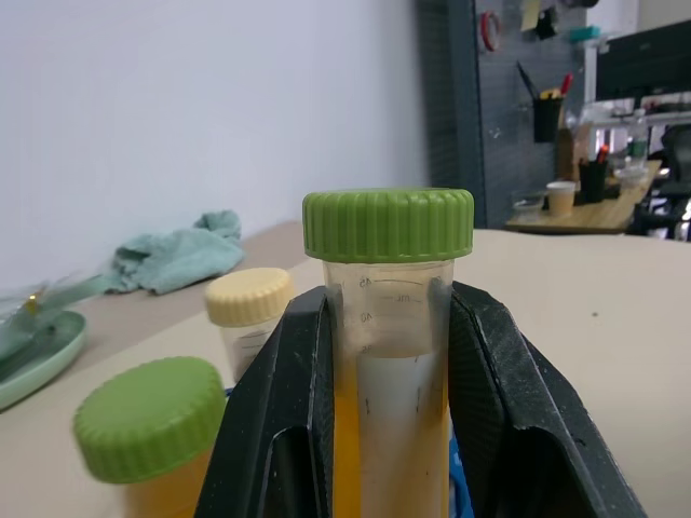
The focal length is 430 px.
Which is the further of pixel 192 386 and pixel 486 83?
pixel 486 83

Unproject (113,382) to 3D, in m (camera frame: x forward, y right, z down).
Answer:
(0.111, -0.060, 0.032)

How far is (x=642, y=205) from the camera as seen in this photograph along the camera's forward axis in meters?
1.111

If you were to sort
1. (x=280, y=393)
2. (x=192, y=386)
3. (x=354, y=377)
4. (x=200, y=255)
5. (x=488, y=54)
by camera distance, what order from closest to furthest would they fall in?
(x=280, y=393)
(x=354, y=377)
(x=192, y=386)
(x=200, y=255)
(x=488, y=54)

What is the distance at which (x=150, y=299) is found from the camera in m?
0.522

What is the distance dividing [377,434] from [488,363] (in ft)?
0.103

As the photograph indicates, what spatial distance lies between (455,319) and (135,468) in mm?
76

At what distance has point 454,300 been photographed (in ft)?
0.278

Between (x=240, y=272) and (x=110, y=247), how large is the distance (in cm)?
46.9

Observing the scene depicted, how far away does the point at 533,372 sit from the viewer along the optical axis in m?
0.064

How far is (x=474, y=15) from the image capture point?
87.7cm

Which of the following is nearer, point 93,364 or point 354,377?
point 354,377

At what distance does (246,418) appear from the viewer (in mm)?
61

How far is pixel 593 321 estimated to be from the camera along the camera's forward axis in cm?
32.9

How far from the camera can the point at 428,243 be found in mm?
72

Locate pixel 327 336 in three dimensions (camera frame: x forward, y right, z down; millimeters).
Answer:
(86, -3, 15)

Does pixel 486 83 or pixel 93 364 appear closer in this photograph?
pixel 93 364

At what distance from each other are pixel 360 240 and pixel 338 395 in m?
0.036

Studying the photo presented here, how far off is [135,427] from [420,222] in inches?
3.01

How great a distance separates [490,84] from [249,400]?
1060mm

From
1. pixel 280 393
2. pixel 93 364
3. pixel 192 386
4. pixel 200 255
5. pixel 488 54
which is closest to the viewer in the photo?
pixel 280 393

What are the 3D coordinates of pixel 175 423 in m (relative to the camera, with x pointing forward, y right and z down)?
(0.096, -0.038, 0.037)

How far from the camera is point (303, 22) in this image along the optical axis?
777 mm
